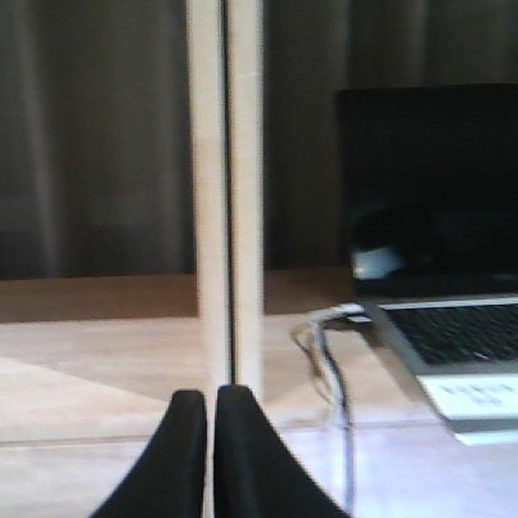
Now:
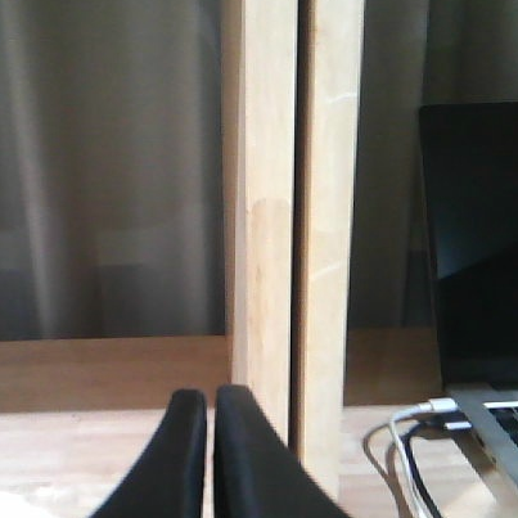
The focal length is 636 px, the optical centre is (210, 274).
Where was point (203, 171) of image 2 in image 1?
[176, 143]
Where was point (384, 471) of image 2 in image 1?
[306, 349]
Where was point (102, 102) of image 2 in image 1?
[94, 88]
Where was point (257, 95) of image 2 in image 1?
[200, 74]
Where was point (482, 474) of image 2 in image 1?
[372, 346]
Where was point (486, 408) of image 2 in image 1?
[380, 308]
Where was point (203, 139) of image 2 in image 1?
[176, 117]
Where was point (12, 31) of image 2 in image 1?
[23, 32]
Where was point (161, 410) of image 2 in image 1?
[145, 318]
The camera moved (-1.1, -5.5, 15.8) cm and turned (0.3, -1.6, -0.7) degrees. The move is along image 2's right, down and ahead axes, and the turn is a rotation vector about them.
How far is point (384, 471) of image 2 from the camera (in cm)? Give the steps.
Same point in image 1: (306, 349)
Lens distortion: small
Corrected for the turn = (306, 349) rotated by (-0.3, 1.6, 0.7) degrees = (323, 354)
Disparity in y = 354 − 471 = -117 px
Pixels from centre = 354 − 274 = 80 px
Depth = (focal length × move down − pixels from centre × move ahead) / disparity = (636 × (-5.5) − 80 × 15.8) / (-117) = (-3498 − 1264) / (-117) = -4762 / (-117) = 40.7 cm
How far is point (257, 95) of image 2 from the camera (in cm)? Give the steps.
Same point in image 1: (200, 74)
Lens distortion: small
Corrected for the turn = (200, 74) rotated by (-0.3, 1.6, 0.7) degrees = (220, 78)
Disparity in x = 220 − 257 = -37 px
Pixels from centre = 220 − 210 = 10 px
Depth = (focal length × move right − pixels from centre × move ahead) / disparity = (636 × (-1.1) − 10 × 15.8) / (-37) = (-699.6 − 158) / (-37) = -857.6 / (-37) = 23.2 cm
